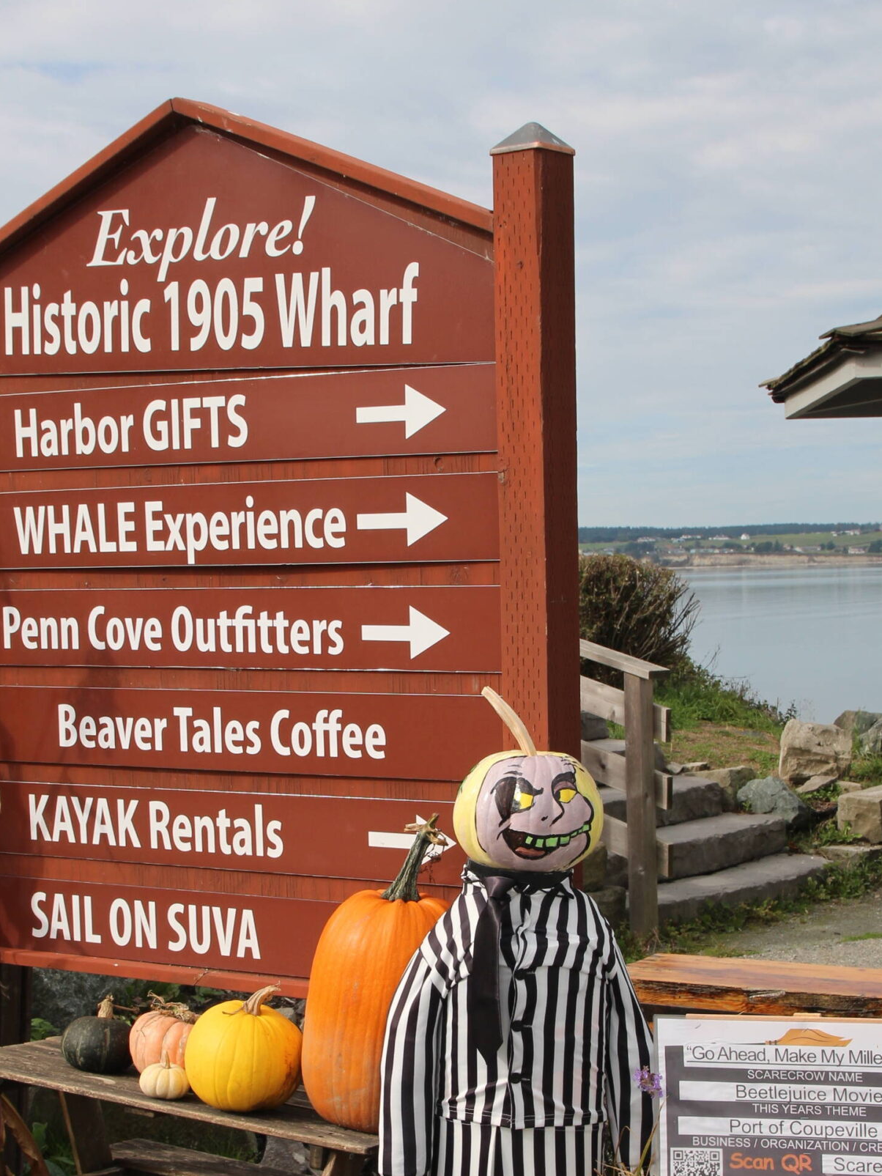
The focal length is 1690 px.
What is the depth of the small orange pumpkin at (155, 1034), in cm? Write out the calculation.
Edge pixels: (150, 994), (150, 1064)
True size ≈ 17.4 cm
Apparent size = 1064 - 994 = 70 px
Depth = focal length × true size / apparent size = 1690 × 17.4 / 70 = 420.1 cm
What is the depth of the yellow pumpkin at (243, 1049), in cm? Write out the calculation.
Edge pixels: (261, 988), (260, 1109)
True size ≈ 28.1 cm
Apparent size = √((261 - 260)² + (1109 - 988)²) = 121 px
Depth = focal length × true size / apparent size = 1690 × 28.1 / 121 = 392.5 cm
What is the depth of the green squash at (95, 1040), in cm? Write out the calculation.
Edge pixels: (107, 995), (107, 1075)
True size ≈ 20.3 cm
Apparent size = 1075 - 995 = 80 px
Depth = focal length × true size / apparent size = 1690 × 20.3 / 80 = 428.8 cm
